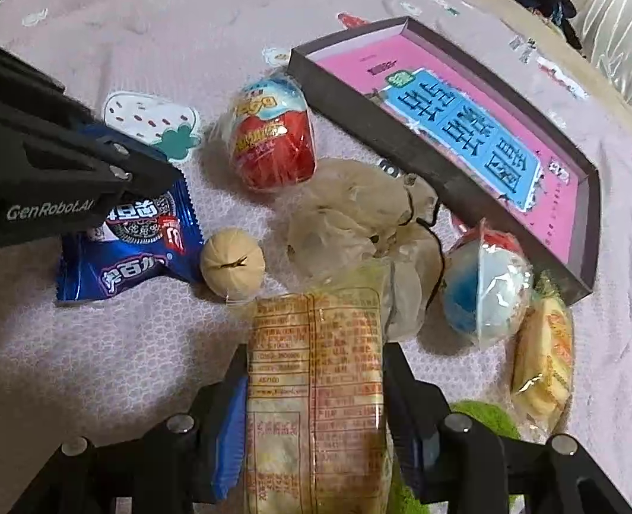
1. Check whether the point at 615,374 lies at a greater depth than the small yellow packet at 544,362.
Yep
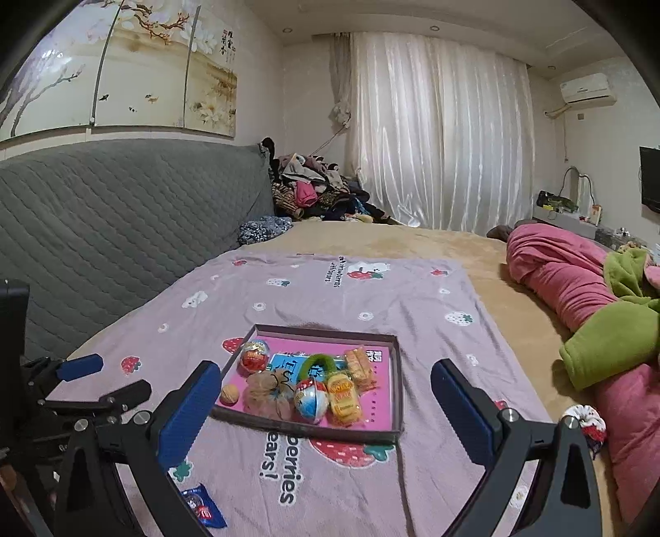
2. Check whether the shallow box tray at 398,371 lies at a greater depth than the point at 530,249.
Nope
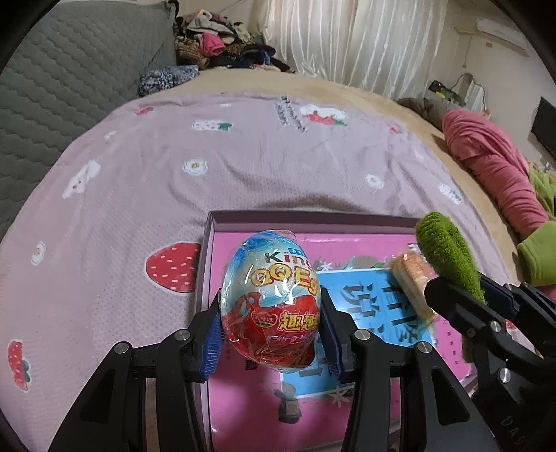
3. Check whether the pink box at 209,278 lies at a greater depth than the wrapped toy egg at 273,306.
Yep
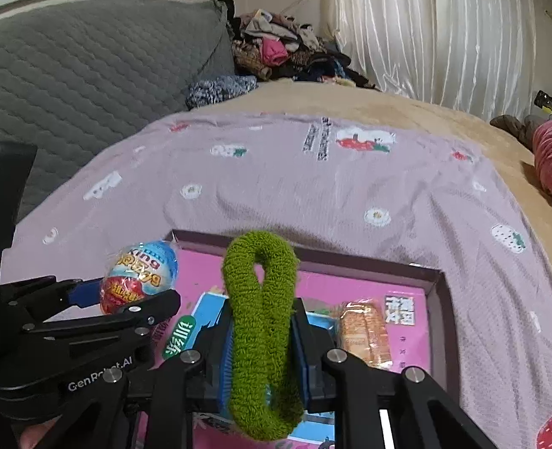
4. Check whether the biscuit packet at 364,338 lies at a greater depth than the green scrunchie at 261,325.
Yep
